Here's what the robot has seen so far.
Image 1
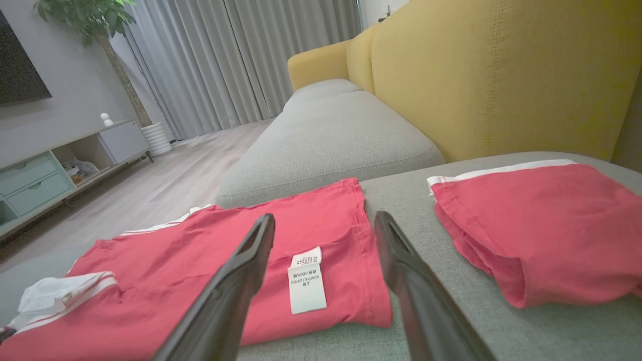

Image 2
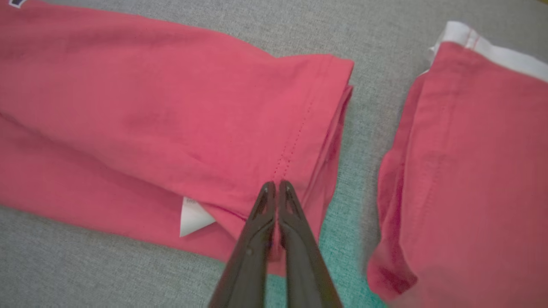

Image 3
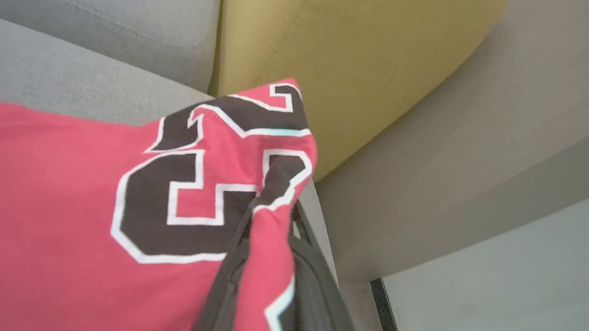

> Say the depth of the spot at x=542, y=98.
about 0.387 m
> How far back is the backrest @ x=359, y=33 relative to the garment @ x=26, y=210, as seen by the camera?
about 0.258 m
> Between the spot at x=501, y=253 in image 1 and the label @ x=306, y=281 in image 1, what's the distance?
about 0.136 m
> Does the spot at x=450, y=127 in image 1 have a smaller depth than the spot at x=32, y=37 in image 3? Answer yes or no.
no
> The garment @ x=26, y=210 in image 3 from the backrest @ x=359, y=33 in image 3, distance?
about 0.397 m
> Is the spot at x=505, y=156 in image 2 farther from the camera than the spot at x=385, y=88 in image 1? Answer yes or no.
no
